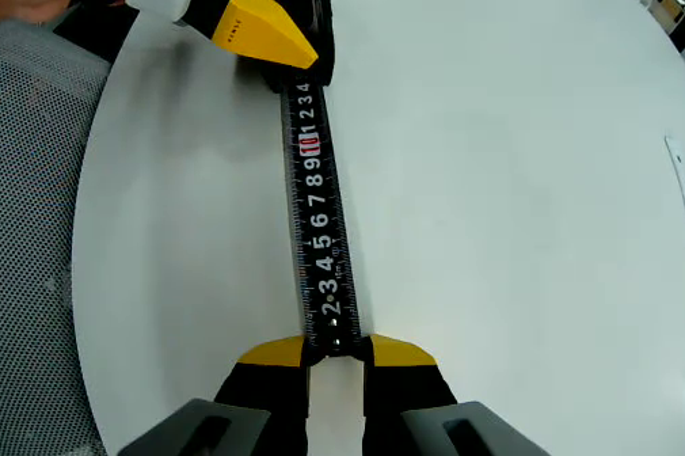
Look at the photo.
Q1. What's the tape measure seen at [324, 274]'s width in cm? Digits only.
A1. 2.2

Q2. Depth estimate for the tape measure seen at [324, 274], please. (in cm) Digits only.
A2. 11.3

